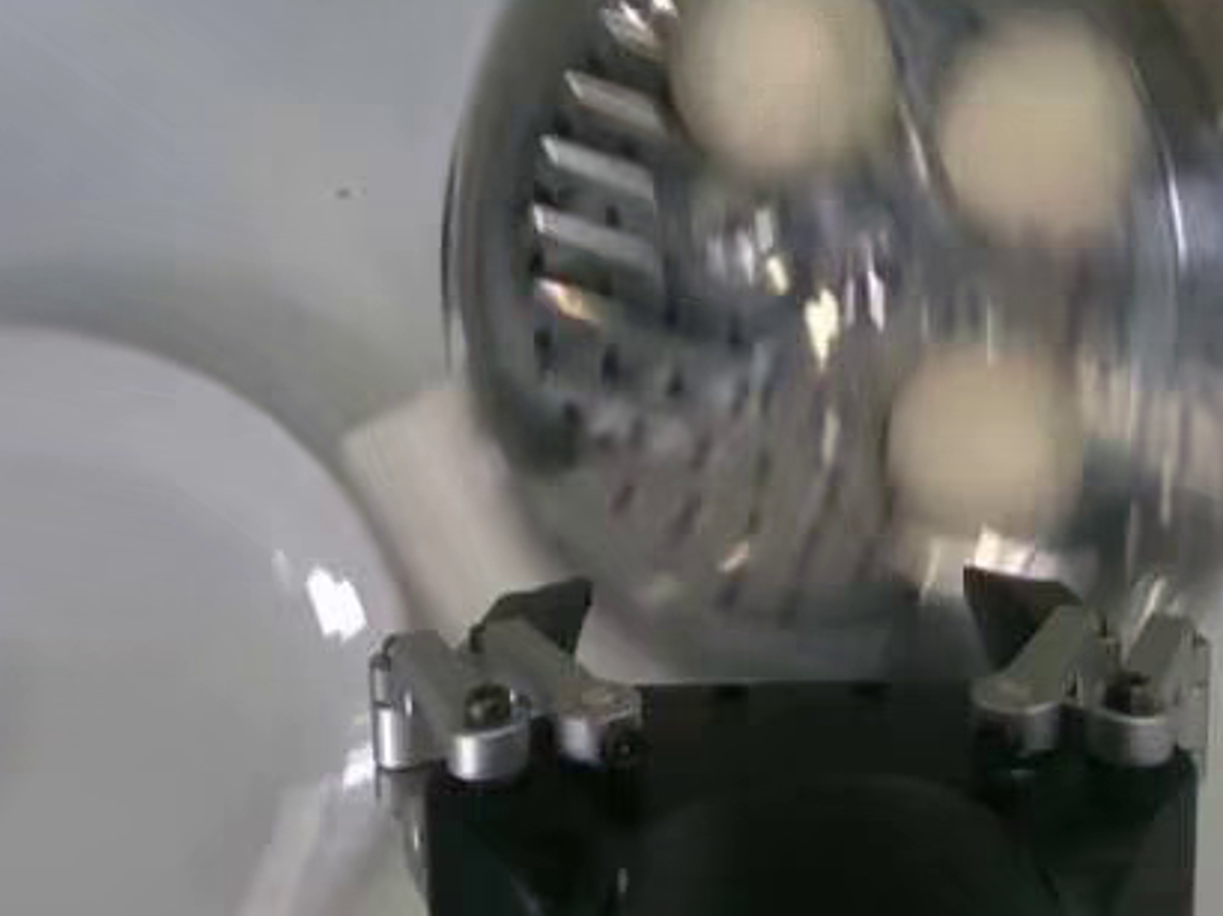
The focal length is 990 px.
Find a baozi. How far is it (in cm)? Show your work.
Position in the image: (786, 52)
Endpoints: (671, 87), (883, 35)
Apparent size = √((883 - 671)² + (87 - 35)²) = 218 px
Actual size ≈ 7.2 cm
Distance from the camera = focal length × actual size / apparent size = 990 × 7.2 / 218 = 32.7 cm
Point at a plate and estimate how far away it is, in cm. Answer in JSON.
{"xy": [67, 565], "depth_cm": 42.2}
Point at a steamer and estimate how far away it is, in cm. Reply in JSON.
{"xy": [574, 207], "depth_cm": 33.2}
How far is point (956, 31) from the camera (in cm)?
35.5
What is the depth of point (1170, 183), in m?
0.368
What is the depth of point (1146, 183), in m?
0.370
